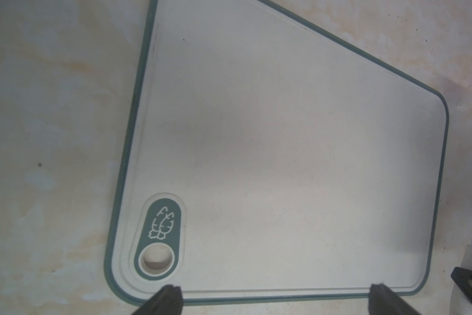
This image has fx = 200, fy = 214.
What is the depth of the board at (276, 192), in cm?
20.1
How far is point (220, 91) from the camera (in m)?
0.189
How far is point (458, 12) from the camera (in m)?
0.327
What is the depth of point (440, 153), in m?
0.314
